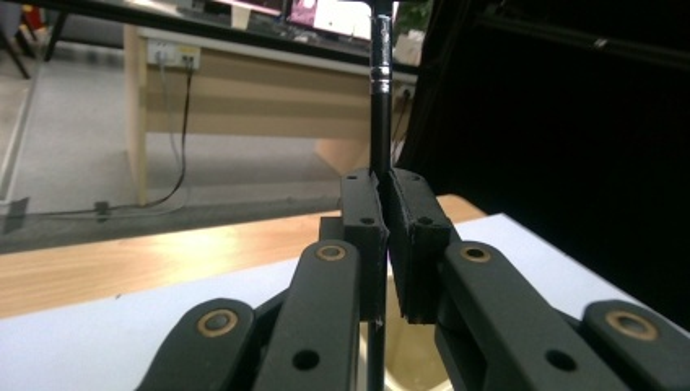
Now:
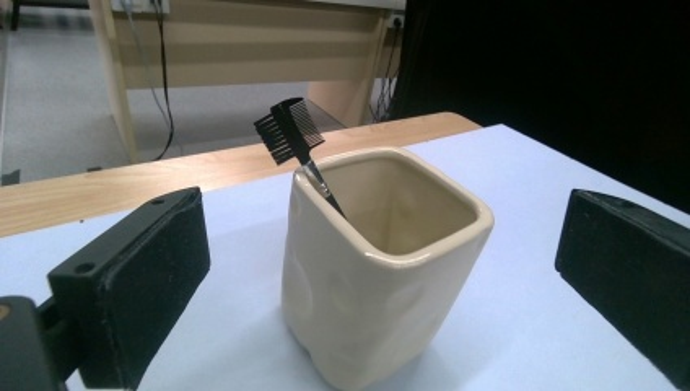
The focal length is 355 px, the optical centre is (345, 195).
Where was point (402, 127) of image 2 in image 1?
hidden
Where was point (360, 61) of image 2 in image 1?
[369, 123]
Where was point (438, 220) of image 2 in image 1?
hidden
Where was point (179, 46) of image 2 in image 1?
[202, 98]
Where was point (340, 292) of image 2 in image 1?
out of view
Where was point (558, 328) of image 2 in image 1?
out of view
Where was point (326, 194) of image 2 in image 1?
hidden
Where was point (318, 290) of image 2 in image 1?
out of view
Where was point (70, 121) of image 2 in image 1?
[85, 153]
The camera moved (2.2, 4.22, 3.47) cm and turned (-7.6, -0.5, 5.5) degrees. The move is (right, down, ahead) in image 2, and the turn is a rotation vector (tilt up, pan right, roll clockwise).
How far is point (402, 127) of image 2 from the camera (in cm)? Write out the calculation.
In image 1: hidden, so can't triangulate
Estimated depth ≈ 56.8 cm
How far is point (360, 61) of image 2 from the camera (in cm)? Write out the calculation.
In image 1: (369, 123)
Lens distortion: small
Without the rotation = (369, 123) rotated by (7.6, 0.5, -5.5) degrees = (363, 70)
Parallax in y = 70 − 61 = 9 px, too small to triangulate
Estimated depth ≈ 189.0 cm
